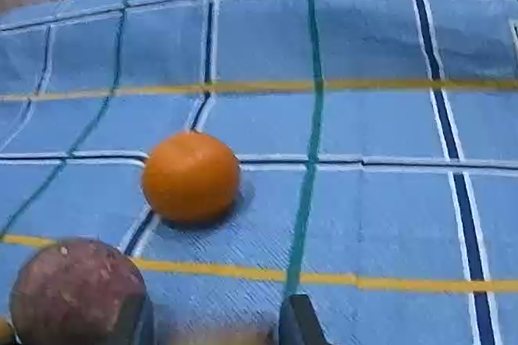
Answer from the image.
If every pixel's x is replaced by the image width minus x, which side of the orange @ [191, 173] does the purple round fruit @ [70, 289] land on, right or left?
Right
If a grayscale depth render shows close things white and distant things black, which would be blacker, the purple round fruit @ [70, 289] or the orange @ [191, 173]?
The orange
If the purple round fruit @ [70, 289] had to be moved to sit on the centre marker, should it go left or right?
Right
